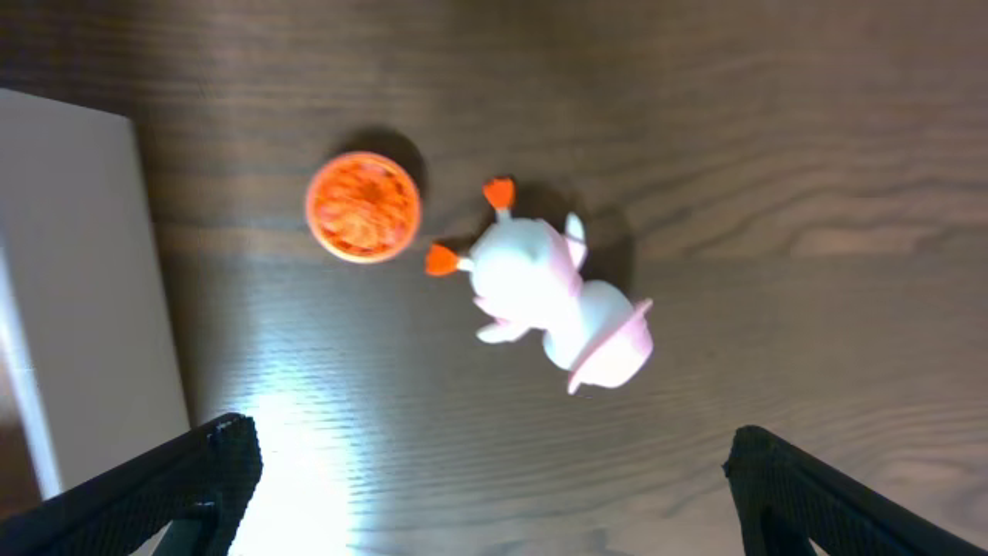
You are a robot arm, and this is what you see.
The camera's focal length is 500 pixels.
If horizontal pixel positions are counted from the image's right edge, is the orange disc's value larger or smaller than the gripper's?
Larger
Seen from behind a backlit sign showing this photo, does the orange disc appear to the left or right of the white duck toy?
Right
